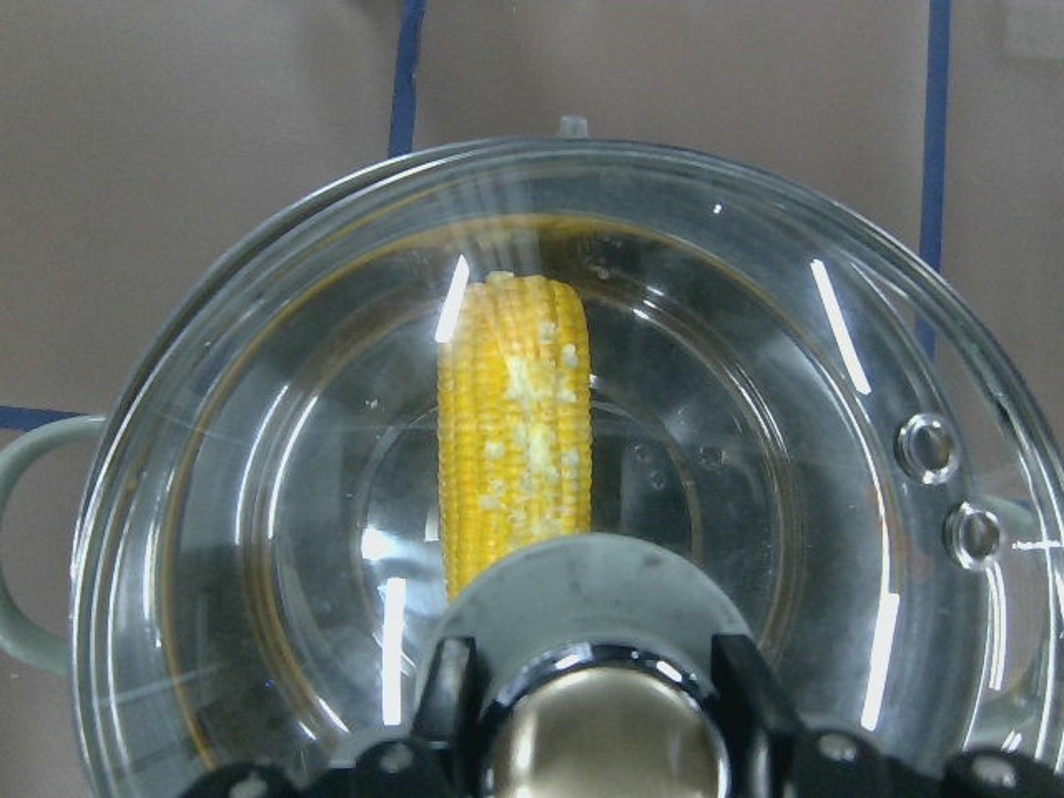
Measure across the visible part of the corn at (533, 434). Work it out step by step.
Actual size: about 4.8 cm
Edges: (439, 434), (589, 434)
Apparent size = 589 - 439 = 150 px
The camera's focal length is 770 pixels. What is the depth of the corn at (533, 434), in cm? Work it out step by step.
Depth = focal length * actual size / apparent size = 770 * 4.8 / 150 = 24.6 cm
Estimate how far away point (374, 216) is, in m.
0.202
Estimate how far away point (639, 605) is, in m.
0.153
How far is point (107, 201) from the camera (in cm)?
34.1
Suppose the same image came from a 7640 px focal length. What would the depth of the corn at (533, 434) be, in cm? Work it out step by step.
Depth = focal length * actual size / apparent size = 7640 * 4.8 / 150 = 244.5 cm
